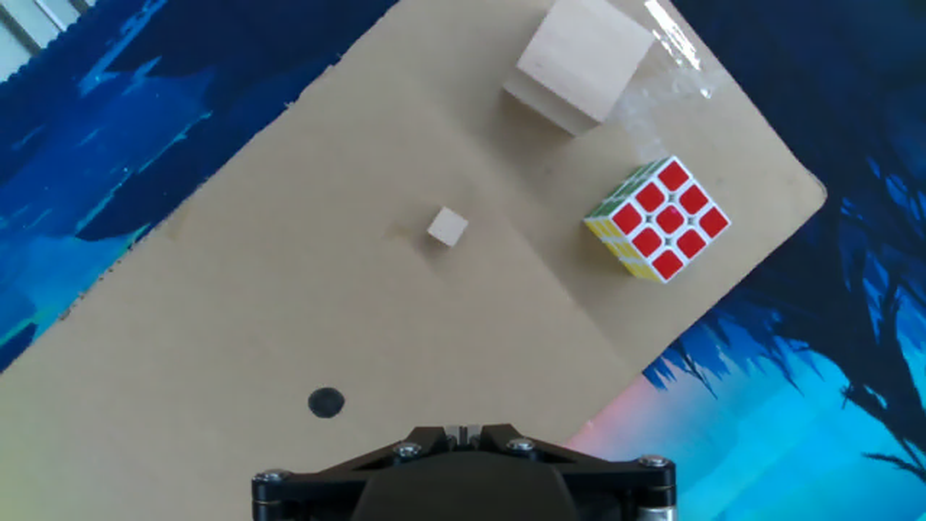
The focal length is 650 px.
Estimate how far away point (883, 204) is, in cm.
46.9
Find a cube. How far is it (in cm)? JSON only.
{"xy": [657, 222], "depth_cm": 39.1}
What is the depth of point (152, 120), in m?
0.418
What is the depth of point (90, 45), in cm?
41.2
